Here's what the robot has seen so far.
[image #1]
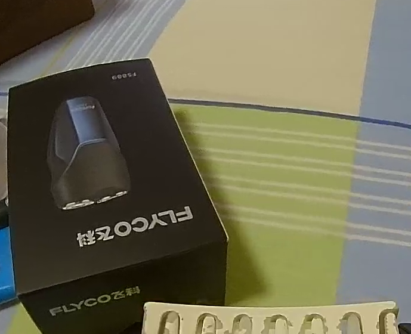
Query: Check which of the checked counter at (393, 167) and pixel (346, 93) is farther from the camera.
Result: pixel (346, 93)
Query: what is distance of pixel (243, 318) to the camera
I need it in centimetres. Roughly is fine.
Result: roughly 12 cm
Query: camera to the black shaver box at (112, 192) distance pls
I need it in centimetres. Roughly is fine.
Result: roughly 17 cm
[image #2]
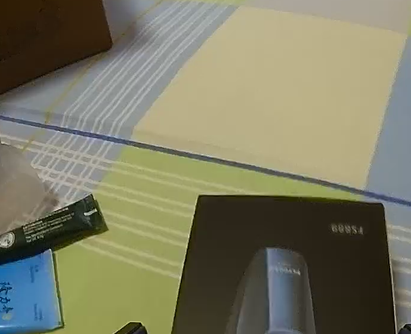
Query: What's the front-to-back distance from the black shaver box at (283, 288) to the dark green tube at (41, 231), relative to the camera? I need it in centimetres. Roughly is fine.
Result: roughly 10 cm
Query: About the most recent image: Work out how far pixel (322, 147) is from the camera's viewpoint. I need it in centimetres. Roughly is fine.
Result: roughly 26 cm
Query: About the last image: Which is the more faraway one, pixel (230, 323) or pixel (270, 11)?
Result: pixel (270, 11)
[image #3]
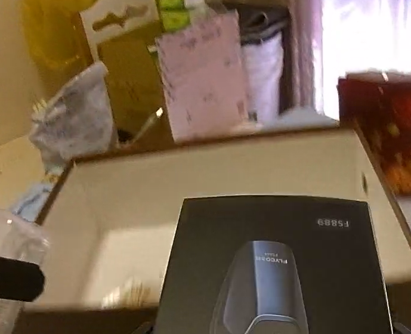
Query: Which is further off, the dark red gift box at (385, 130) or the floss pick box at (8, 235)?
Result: the dark red gift box
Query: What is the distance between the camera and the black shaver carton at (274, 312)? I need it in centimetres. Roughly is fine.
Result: roughly 12 cm
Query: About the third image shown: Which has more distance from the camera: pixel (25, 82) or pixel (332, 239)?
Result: pixel (25, 82)
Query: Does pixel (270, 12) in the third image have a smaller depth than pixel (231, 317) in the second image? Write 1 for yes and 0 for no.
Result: 0
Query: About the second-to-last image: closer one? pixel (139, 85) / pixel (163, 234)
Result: pixel (163, 234)
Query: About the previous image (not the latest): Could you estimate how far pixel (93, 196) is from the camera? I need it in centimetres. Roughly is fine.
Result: roughly 25 cm
